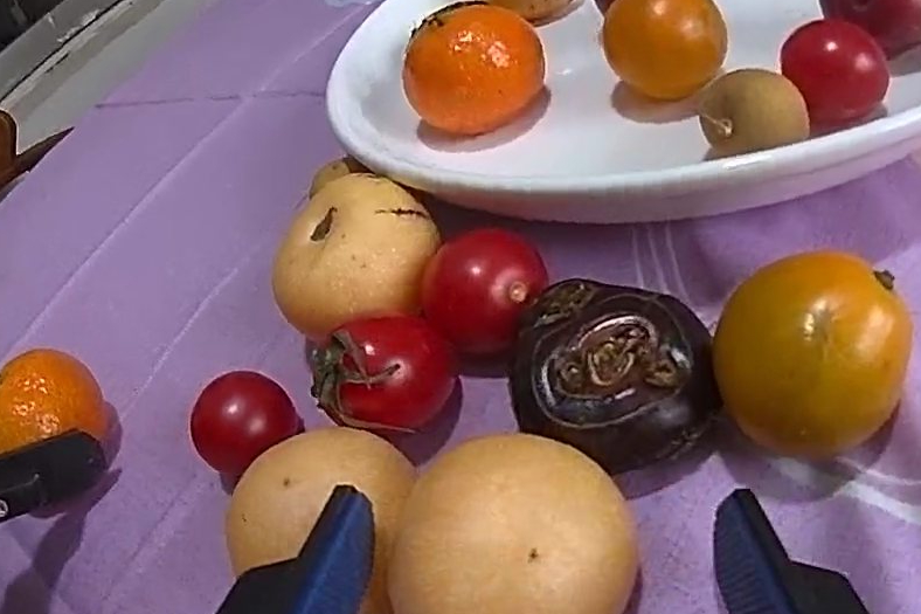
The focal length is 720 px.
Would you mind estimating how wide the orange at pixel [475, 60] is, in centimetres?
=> 4.6cm.
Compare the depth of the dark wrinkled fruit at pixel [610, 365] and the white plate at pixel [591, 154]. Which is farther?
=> The white plate.
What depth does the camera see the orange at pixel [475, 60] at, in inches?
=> 8.3in.
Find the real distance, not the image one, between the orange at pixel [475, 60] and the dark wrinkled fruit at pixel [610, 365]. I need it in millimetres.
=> 119mm.
